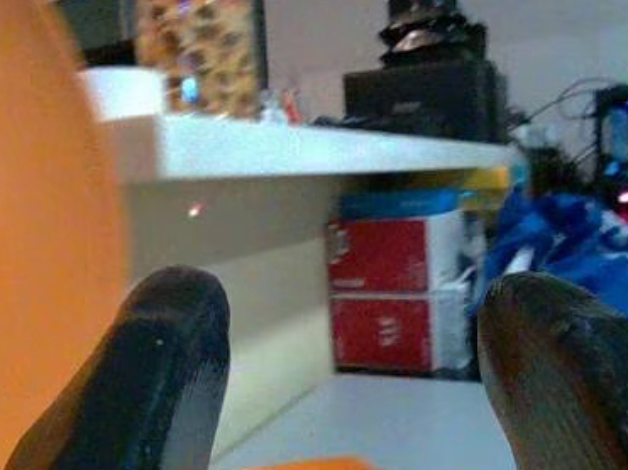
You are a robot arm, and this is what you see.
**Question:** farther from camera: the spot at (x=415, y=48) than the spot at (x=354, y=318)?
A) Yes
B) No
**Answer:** A) Yes

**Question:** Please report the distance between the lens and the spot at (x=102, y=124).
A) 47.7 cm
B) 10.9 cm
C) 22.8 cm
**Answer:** C) 22.8 cm

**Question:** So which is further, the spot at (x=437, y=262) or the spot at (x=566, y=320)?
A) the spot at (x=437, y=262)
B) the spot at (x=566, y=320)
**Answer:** A) the spot at (x=437, y=262)

